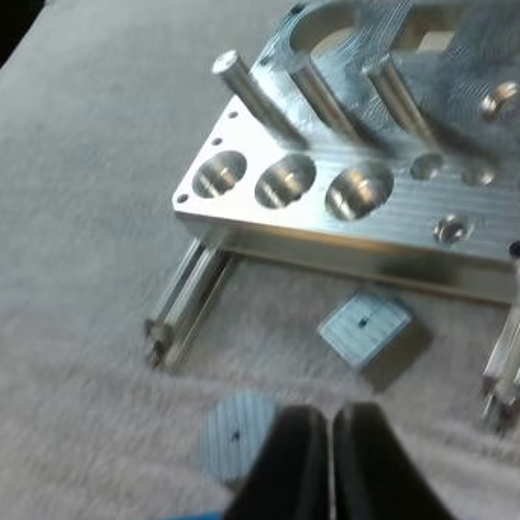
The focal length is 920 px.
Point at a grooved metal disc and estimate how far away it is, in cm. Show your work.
Location: (234, 434)
Edge pixels: (212, 475), (254, 392)
Span in the image = sqrt((254 - 212)**2 + (475 - 392)**2) = 93 px
Actual span ~ 4.7 cm
Depth = focal length * actual span / span in the image = 920 * 4.7 / 93 = 46.5 cm
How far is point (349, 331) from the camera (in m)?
0.484
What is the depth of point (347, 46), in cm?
58.8
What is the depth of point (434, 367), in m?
0.481
